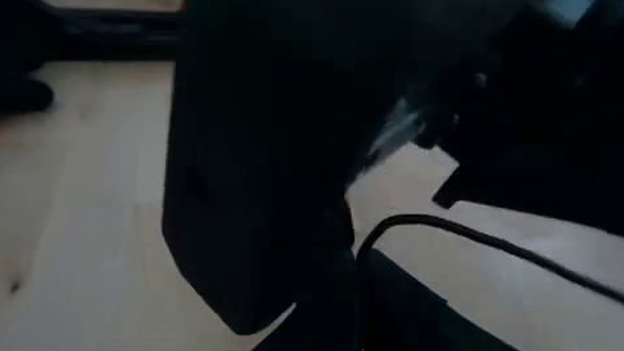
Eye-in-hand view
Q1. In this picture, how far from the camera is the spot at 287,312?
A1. Looks like 7.2 cm.

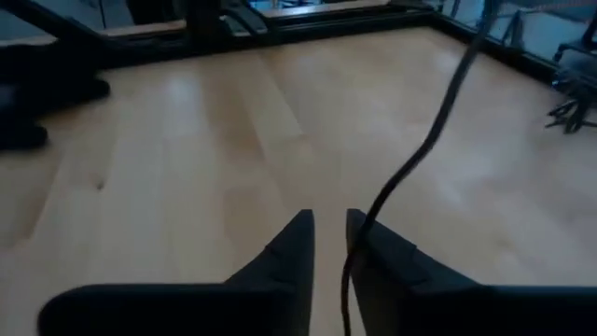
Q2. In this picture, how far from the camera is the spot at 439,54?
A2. Looks like 42.2 cm.

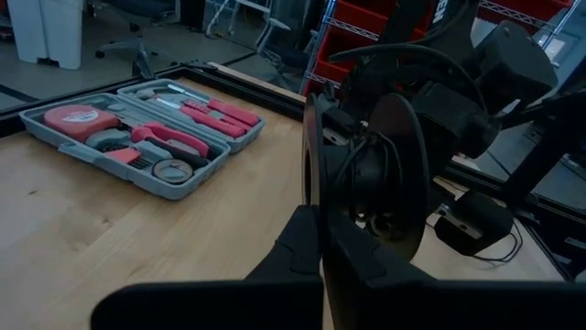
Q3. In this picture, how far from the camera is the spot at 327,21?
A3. Looks like 168.8 cm.

